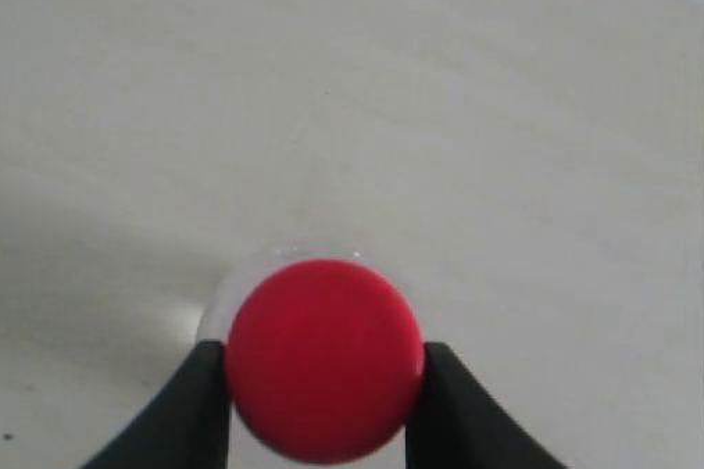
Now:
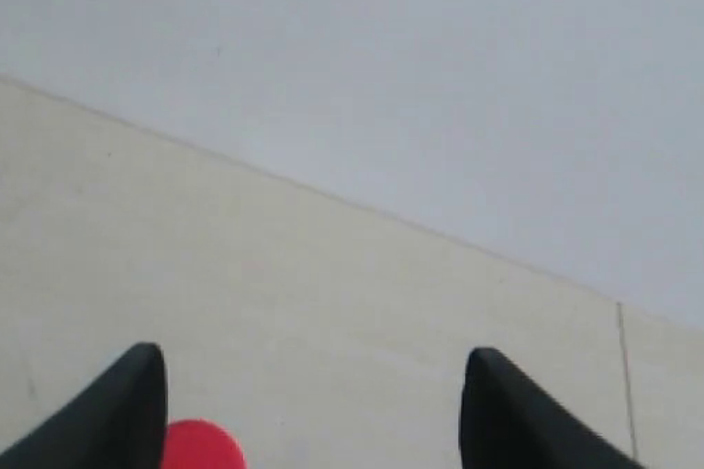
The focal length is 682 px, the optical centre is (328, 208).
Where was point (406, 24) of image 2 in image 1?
out of view
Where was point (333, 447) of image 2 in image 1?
[354, 171]
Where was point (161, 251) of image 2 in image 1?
out of view
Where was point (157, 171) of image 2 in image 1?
out of view
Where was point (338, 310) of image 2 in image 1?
[364, 10]
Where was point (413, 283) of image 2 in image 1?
out of view
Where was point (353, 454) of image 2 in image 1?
[376, 180]
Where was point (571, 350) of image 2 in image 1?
[647, 68]
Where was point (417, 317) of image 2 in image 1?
[462, 23]
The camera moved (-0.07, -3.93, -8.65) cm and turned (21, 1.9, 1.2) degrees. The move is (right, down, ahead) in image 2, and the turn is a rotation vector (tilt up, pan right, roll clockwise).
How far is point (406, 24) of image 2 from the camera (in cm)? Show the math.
In image 1: out of view, so can't triangulate
Depth ≈ 41.4 cm
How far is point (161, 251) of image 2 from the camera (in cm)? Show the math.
In image 1: out of view, so can't triangulate
Depth ≈ 48.7 cm
